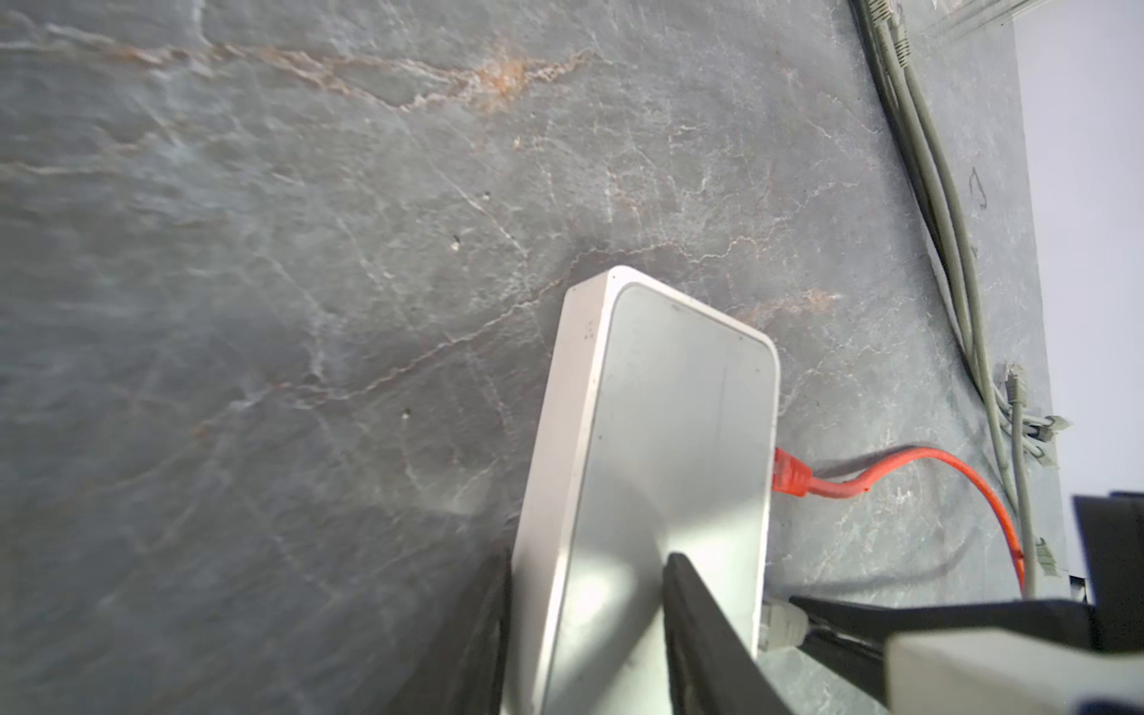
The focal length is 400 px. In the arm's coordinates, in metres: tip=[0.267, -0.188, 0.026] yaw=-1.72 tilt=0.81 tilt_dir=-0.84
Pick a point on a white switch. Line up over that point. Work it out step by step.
White switch: at (669, 445)
Going straight down, the gripper lands at: (575, 584)
Error right in the image ≈ 0.023 m
Error up in the image ≈ 0.030 m
Image right, in the arm's axes = (cos(yaw), sin(yaw)) = (cos(-1.72), sin(-1.72)) = (-0.149, -0.989)
Image up, in the arm's axes = (-sin(yaw), cos(yaw)) = (0.989, -0.149)
Move = error right × image right + error up × image up = 0.023 × (-0.149, -0.989) + 0.030 × (0.989, -0.149) = (0.026, -0.027) m
New position = tip + move = (0.267, -0.188) + (0.026, -0.027) = (0.293, -0.215) m
Distance to move = √(0.026² + (-0.027)²) = 0.037 m
Lined up before moving (within 0.02 m)? 0.037 ≥ 0.02, so no
